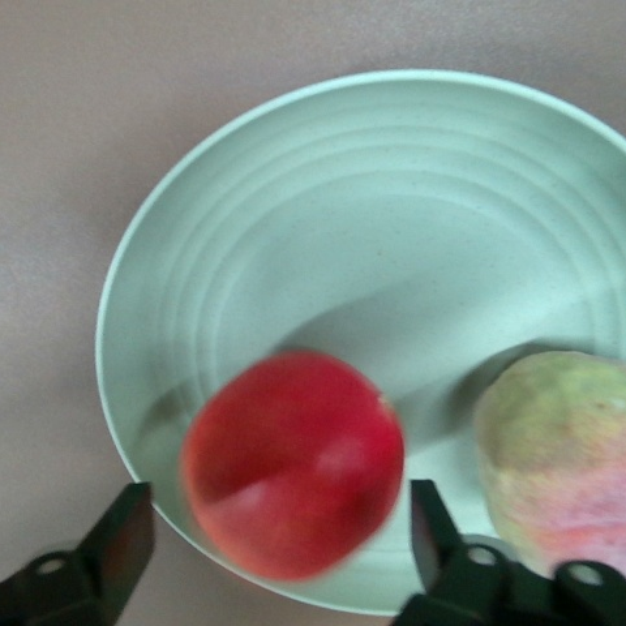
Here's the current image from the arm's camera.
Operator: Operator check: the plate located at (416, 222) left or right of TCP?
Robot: right
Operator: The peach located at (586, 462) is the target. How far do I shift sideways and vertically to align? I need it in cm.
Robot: right by 9; up by 2
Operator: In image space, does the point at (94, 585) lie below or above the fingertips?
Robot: below
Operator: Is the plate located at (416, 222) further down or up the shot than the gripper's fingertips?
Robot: up
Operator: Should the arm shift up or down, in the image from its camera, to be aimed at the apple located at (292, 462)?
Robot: up
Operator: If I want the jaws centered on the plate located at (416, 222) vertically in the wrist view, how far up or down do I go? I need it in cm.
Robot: up by 9
